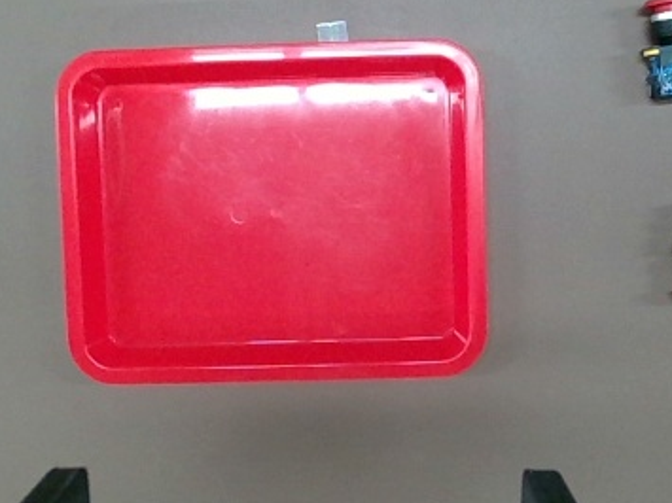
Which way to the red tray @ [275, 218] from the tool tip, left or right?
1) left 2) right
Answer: 1)
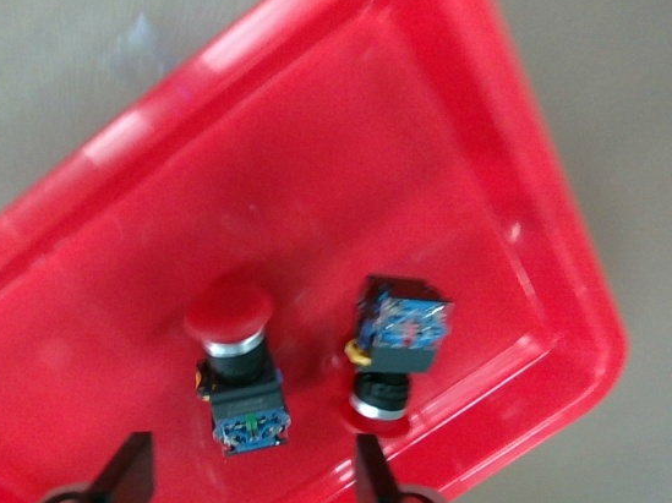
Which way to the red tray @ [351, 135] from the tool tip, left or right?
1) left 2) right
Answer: 2)
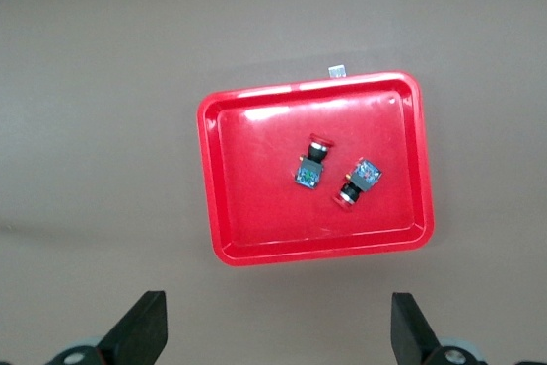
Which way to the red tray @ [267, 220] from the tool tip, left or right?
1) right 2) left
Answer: 2)
